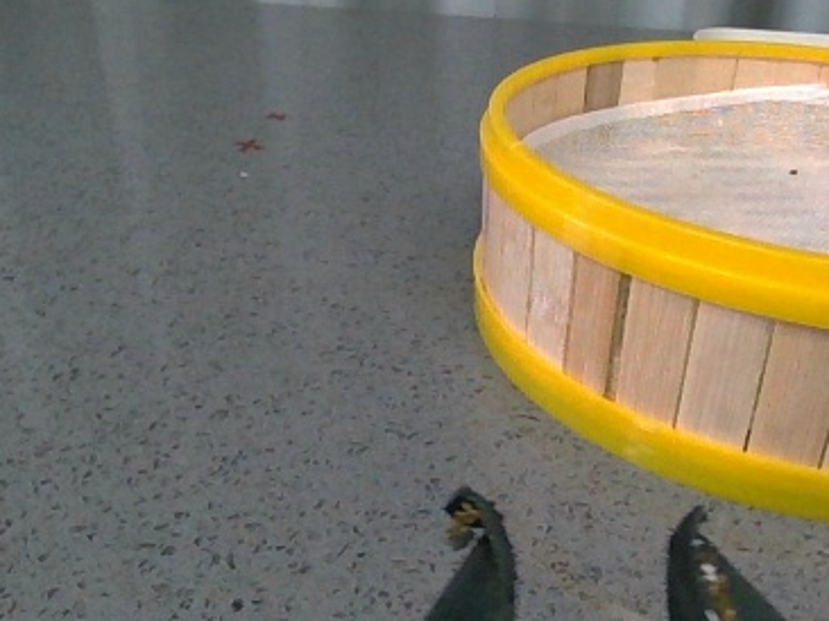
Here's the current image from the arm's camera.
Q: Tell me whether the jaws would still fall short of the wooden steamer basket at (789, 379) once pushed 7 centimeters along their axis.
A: yes
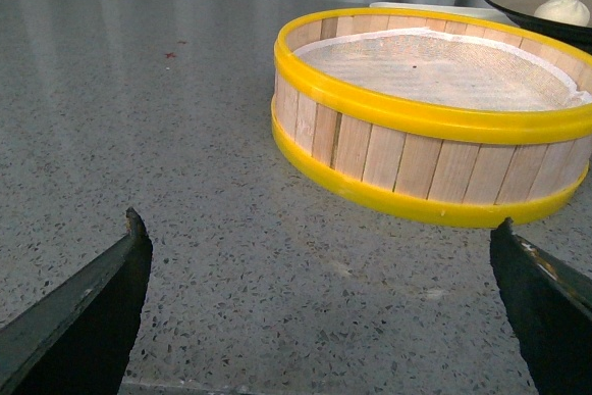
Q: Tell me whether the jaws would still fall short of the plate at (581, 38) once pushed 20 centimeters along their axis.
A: yes
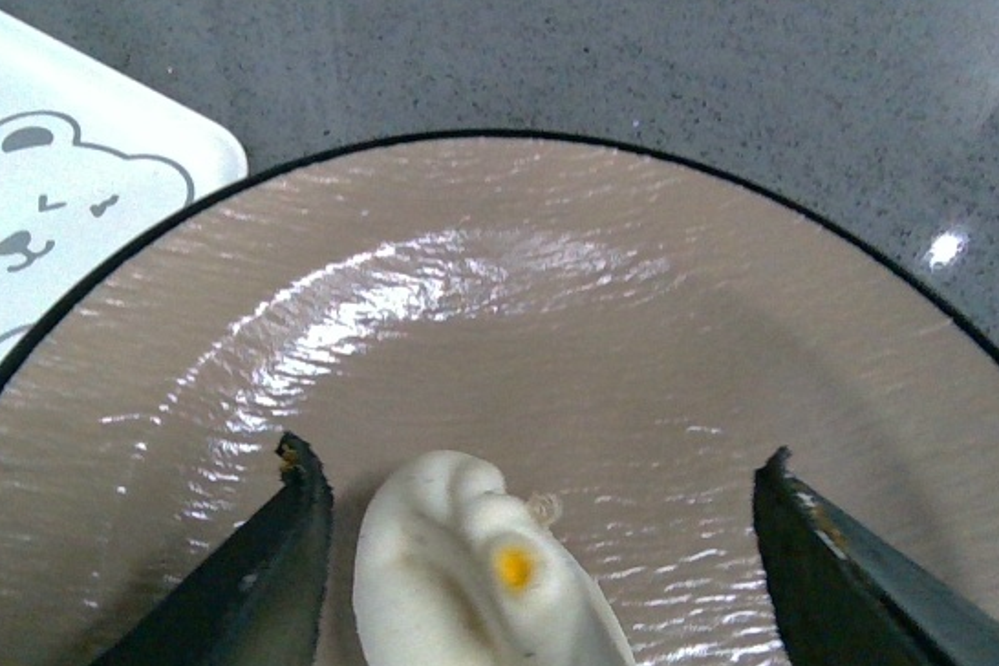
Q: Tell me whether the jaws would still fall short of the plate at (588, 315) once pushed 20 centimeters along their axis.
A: no
